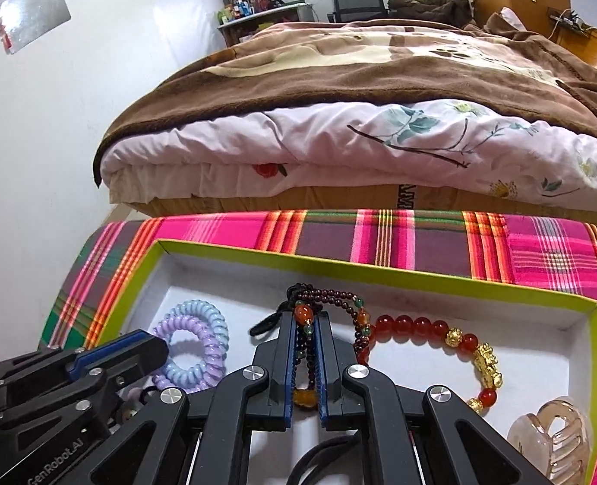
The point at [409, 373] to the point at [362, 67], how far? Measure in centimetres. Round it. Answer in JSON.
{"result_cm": 65}

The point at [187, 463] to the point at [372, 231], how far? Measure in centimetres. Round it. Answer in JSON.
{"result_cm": 16}

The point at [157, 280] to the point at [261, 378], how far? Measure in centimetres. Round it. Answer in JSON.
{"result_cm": 13}

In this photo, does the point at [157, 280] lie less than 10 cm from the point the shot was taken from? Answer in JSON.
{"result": false}

